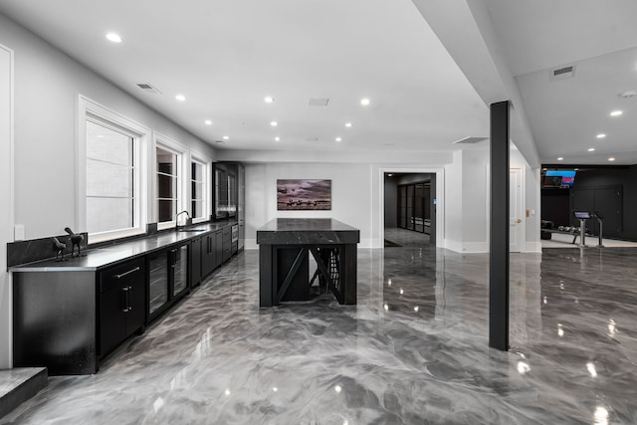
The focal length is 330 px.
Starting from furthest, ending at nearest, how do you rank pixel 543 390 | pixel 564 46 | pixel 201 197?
pixel 201 197, pixel 564 46, pixel 543 390

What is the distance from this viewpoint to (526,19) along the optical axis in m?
2.27

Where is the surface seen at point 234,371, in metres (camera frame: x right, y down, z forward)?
(-0.62, 1.18, 2.43)

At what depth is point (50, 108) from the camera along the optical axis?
270cm

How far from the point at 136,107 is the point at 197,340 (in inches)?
119

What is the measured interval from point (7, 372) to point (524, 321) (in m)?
4.48

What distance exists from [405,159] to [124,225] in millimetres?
6796

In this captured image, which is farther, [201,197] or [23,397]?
[201,197]

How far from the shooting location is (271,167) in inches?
354

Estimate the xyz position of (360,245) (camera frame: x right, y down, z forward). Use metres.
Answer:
(1.18, 0.92, 9.20)

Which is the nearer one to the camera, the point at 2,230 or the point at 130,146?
the point at 2,230

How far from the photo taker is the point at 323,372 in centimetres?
241

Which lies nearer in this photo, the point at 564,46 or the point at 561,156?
the point at 564,46

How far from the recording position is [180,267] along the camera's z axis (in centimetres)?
411

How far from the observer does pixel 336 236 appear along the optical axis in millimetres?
3795

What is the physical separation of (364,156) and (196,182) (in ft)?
14.0

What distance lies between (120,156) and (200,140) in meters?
2.84

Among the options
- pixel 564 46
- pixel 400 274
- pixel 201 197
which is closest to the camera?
pixel 564 46

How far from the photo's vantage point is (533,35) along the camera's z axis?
8.09 ft

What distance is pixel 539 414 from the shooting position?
6.35ft

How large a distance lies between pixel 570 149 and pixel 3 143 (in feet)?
32.5

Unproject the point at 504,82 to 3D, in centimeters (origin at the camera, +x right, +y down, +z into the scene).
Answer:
(148, -104, 261)

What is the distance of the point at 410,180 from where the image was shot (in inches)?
559
